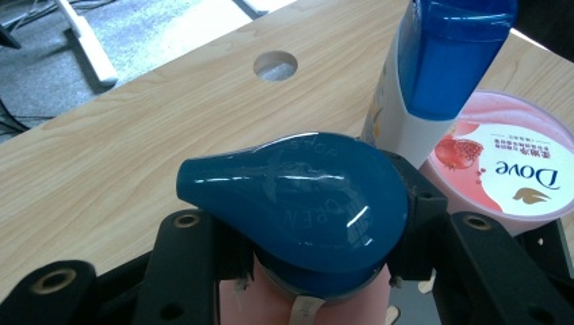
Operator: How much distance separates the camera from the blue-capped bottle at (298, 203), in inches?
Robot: 2.8 in.
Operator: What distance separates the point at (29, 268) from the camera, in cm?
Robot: Roughly 22.3 cm from the viewpoint.
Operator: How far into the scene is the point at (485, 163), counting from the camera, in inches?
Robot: Maybe 6.9 in.
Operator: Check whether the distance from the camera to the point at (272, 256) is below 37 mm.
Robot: no
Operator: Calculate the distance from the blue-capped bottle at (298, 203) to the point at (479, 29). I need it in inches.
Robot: About 3.3 in apart.
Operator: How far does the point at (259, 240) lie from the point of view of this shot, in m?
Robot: Roughly 0.074 m from the viewpoint.
